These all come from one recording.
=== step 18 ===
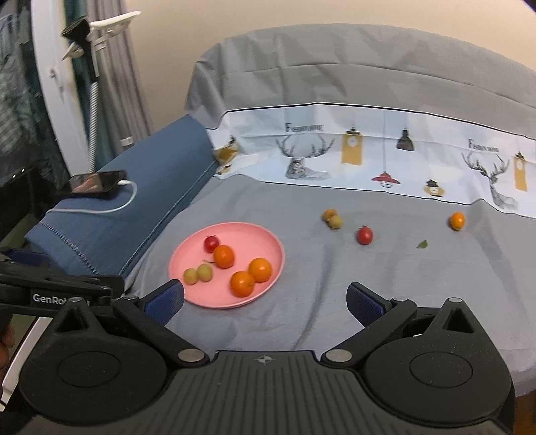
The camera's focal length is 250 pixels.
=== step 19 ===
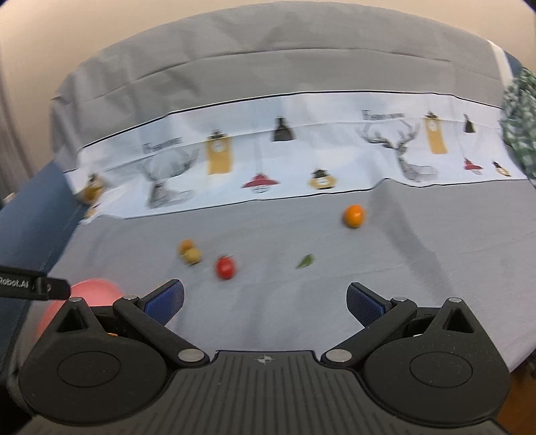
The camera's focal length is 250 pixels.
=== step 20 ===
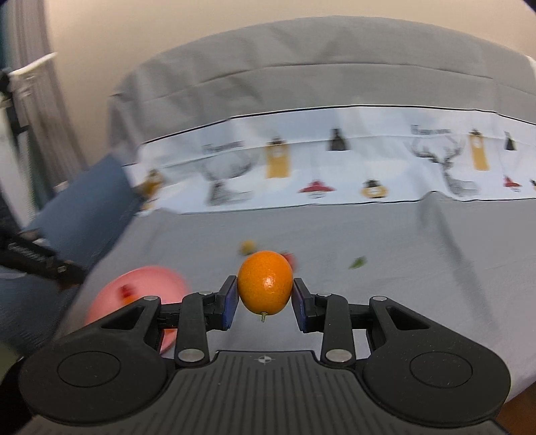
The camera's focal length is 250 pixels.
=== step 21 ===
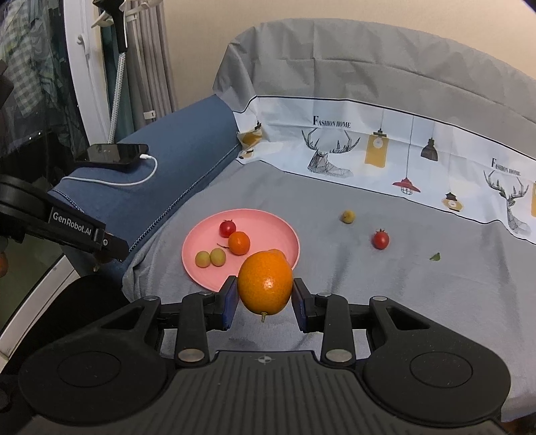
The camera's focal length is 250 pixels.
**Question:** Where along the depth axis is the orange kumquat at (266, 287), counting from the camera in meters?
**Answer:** 0.127 m

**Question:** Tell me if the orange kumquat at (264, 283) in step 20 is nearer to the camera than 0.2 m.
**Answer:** yes

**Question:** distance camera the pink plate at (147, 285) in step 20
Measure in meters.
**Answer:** 0.412 m

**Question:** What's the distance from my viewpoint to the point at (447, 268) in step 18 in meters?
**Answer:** 0.367 m

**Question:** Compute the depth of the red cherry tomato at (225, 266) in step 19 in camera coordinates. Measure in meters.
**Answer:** 0.367 m

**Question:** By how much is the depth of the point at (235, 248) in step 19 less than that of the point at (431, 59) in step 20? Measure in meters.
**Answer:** 0.078 m

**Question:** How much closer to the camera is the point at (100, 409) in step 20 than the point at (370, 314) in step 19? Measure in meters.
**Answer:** 0.070 m

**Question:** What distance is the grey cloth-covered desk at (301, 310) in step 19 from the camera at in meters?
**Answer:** 0.312 m

